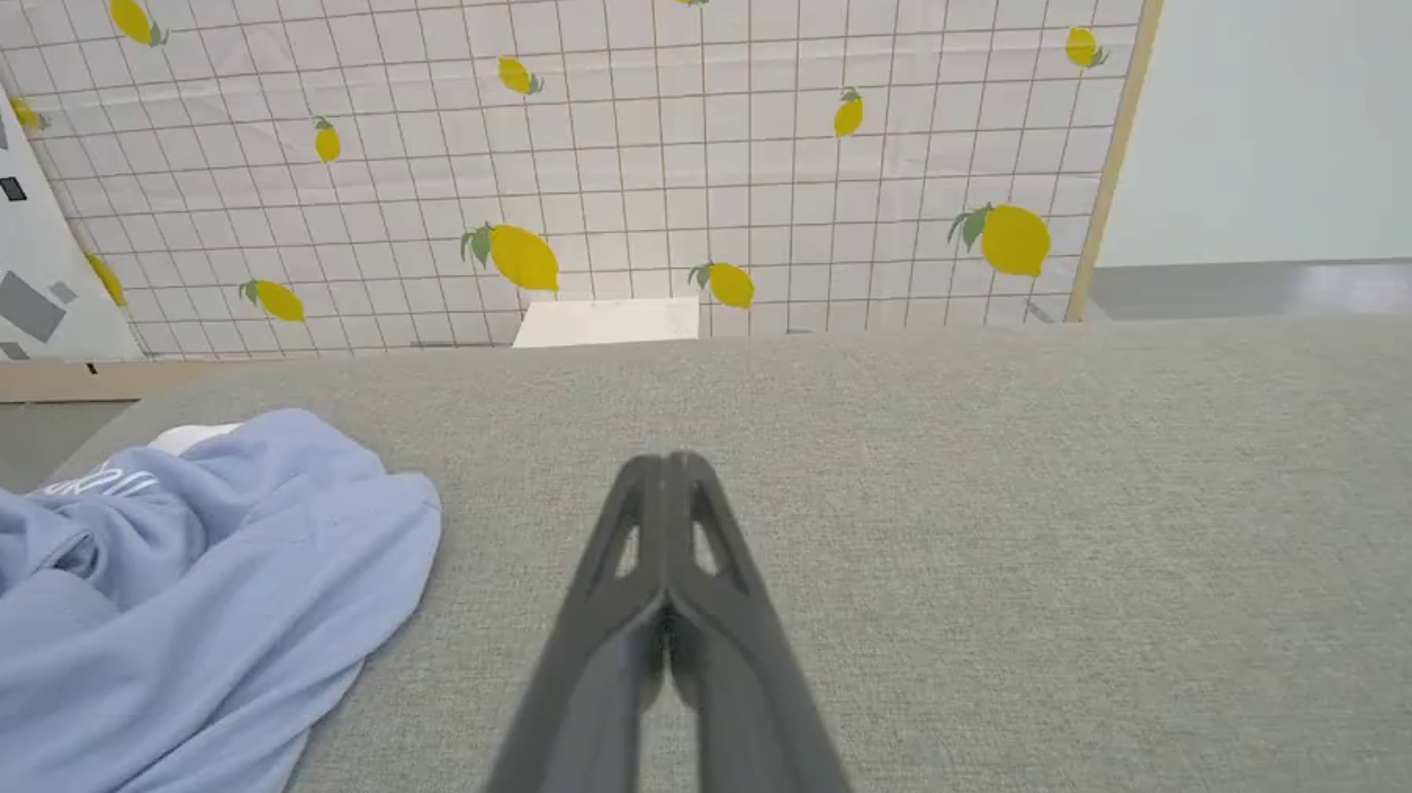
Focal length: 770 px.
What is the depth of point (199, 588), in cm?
23.4
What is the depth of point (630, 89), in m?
0.83
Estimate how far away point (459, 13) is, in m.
0.79
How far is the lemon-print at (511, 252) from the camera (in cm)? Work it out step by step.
True size ≈ 11.9 cm
Opposite edges: (469, 230), (556, 276)
Apparent size = √((556 - 469)² + (276 - 230)²) = 98 px
Distance from the camera = focal length · true size / apparent size = 770 · 11.9 / 98 = 93.5 cm
